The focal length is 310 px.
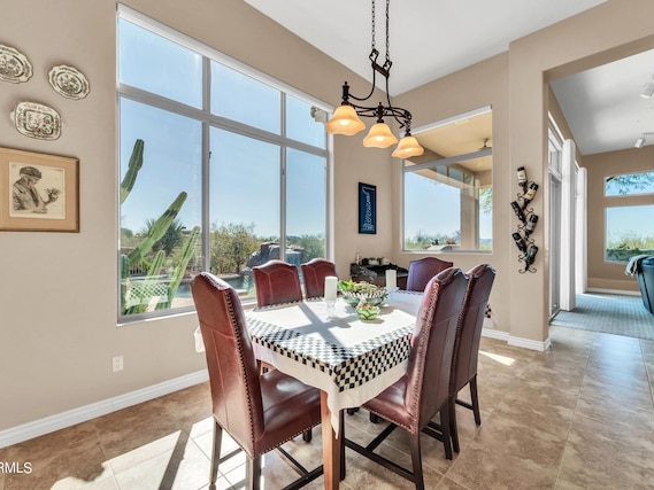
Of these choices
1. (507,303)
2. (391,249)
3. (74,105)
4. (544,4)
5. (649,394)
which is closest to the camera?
(74,105)

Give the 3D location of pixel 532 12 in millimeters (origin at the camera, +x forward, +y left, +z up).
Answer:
(3305, -2143, 2439)

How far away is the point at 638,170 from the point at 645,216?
108cm

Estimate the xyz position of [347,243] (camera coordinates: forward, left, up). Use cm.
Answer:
(439, -29, 2)

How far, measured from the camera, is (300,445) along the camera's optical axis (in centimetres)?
192

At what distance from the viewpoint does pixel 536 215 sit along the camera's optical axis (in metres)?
3.61

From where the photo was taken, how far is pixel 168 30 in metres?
2.58

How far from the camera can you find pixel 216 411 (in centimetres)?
150

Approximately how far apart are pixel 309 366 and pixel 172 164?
227 cm

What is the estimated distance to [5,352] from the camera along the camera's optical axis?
186 cm

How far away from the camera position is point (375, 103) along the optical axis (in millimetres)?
4902

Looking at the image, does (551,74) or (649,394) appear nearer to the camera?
(649,394)

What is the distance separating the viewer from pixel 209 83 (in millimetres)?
2952

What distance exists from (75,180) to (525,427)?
3.53 metres

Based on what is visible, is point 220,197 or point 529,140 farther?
point 529,140

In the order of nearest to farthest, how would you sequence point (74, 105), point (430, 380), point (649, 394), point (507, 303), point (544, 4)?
point (430, 380) → point (74, 105) → point (649, 394) → point (544, 4) → point (507, 303)

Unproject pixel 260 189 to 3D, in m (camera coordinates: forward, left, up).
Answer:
(3.43, 0.75, 0.62)

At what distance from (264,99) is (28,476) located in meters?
3.55

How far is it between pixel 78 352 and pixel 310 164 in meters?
3.03

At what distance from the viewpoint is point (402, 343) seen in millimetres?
1570

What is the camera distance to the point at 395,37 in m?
3.64

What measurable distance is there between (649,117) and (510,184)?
4.25m

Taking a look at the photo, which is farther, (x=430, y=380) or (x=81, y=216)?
(x=81, y=216)
